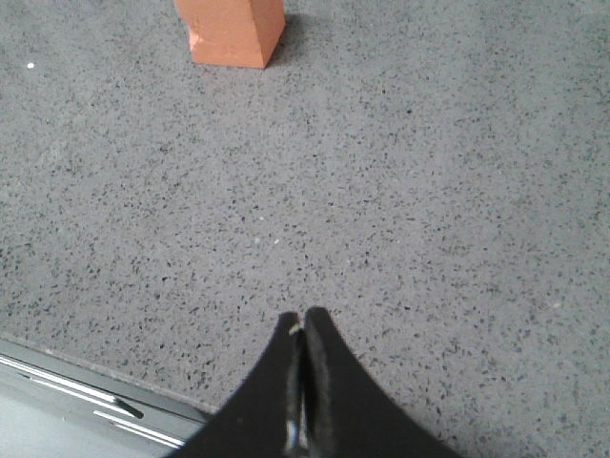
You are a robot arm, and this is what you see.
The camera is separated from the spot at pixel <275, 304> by 10 inches.
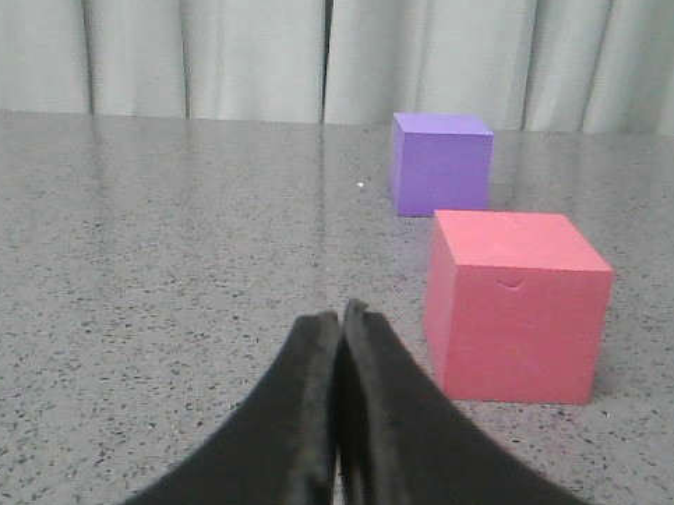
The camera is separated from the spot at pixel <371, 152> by 24 inches.
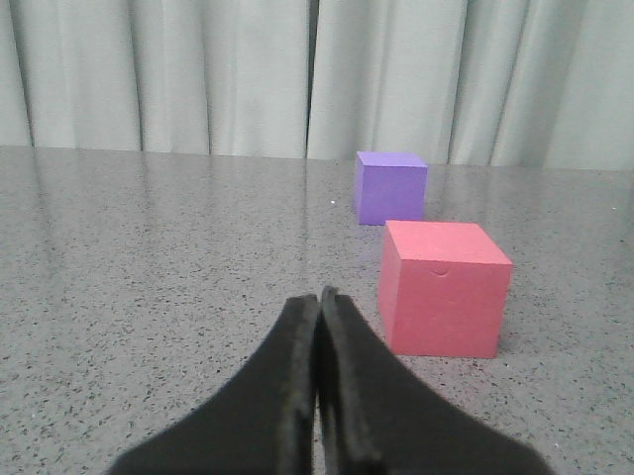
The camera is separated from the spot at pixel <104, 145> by 28 inches.
